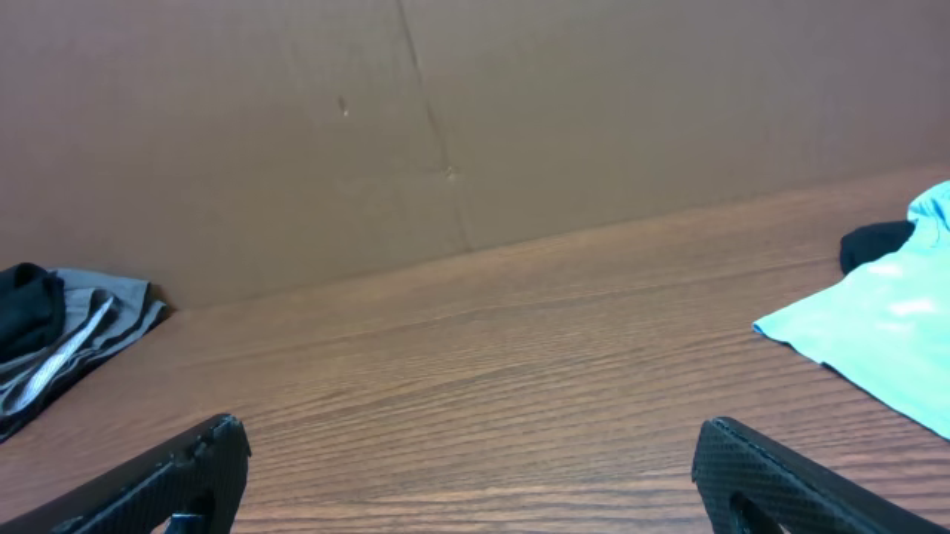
- fingertips → the blue garment at x=869, y=327: 0.369 m.
